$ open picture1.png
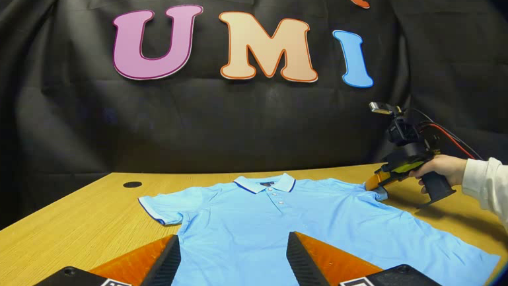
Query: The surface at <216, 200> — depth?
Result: It's roughly 420 mm from the lens.
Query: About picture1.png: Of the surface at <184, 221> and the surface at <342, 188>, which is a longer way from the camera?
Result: That's the surface at <342, 188>.
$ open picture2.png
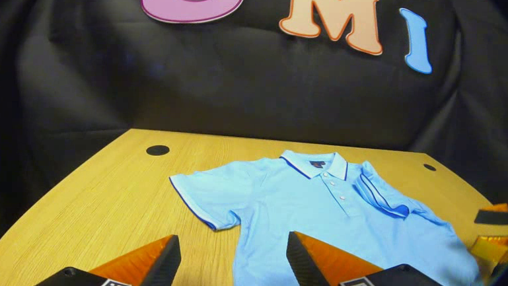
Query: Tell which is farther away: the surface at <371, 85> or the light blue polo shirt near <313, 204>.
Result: The more distant is the surface at <371, 85>.
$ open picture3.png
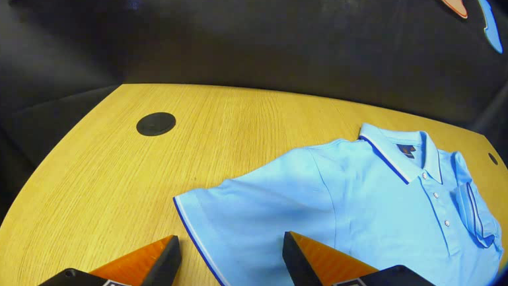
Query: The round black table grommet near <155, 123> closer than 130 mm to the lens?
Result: No
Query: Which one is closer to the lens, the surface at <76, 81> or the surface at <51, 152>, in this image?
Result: The surface at <51, 152>.
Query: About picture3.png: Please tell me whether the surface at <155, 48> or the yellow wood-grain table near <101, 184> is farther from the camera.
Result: It would be the surface at <155, 48>.
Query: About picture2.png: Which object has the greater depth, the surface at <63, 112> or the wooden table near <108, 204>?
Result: That's the surface at <63, 112>.
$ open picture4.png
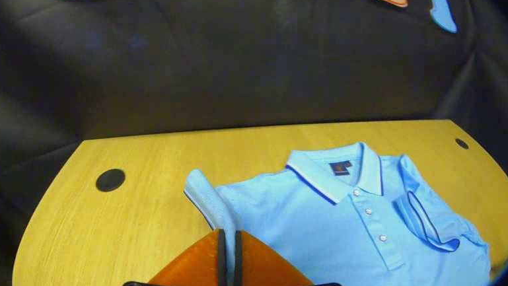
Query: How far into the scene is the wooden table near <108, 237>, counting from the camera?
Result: Looks like 191 mm.
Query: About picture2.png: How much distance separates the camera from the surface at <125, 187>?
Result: It's 293 mm away.
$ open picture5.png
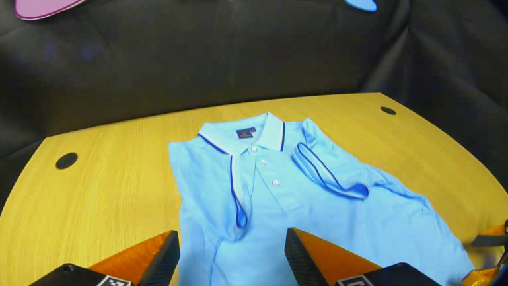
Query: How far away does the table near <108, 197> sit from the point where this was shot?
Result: Close to 240 mm.
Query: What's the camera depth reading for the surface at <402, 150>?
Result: Estimated at 368 mm.
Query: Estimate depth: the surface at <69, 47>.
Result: Estimated at 265 mm.
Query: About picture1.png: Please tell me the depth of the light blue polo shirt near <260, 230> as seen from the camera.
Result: Close to 289 mm.
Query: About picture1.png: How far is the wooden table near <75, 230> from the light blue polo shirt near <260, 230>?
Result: Roughly 302 mm.
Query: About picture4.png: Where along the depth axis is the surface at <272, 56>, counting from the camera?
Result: It's 321 mm away.
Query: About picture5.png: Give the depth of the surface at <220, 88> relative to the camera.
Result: That's 473 mm.
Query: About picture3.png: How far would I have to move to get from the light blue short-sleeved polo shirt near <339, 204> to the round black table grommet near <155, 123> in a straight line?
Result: Somewhere around 246 mm.
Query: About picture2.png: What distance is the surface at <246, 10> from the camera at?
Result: Maybe 428 mm.
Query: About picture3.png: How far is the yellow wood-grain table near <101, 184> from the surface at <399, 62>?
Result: Around 494 mm, point to point.
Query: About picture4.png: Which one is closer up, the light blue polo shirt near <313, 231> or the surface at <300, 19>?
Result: The light blue polo shirt near <313, 231> is the nearer one.
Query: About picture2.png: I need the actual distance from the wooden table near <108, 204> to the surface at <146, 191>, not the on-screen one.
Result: Around 68 mm, point to point.
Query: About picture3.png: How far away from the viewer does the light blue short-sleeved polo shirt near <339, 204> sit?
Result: 187 mm, roughly.
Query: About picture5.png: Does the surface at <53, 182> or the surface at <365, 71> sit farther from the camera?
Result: I'd go with the surface at <365, 71>.
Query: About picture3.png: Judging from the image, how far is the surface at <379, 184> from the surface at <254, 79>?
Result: 266 mm
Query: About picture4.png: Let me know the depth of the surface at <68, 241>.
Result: Estimated at 167 mm.
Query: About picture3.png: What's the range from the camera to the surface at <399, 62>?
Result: Somewhere near 297 mm.
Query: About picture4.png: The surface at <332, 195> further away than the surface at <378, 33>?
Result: No
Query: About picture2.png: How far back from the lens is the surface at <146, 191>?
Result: The surface at <146, 191> sits about 297 mm away.
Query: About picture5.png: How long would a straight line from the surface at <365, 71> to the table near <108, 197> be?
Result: Around 749 mm, point to point.
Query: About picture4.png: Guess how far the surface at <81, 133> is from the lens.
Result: It's 346 mm away.
